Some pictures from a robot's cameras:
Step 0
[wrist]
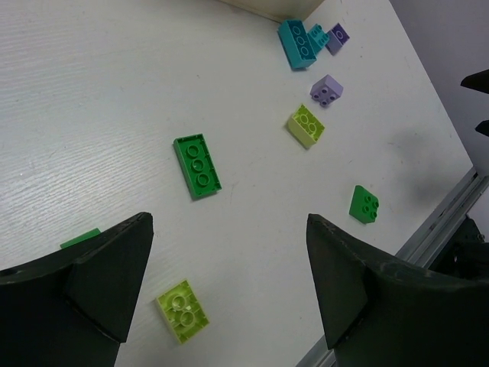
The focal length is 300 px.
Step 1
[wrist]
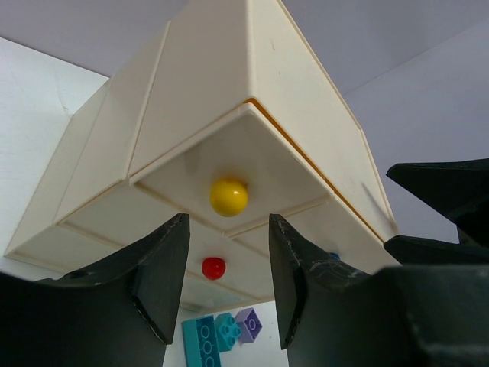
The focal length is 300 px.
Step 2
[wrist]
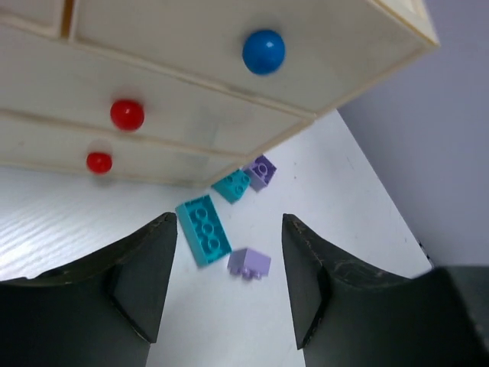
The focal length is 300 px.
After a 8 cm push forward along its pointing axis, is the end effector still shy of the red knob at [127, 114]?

No.

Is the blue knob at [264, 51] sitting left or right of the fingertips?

right

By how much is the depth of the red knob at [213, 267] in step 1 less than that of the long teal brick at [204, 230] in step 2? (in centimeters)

6.4

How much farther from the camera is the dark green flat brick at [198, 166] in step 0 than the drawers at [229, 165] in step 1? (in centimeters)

18.2

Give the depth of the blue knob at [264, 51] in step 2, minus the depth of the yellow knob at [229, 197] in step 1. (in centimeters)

-2.2

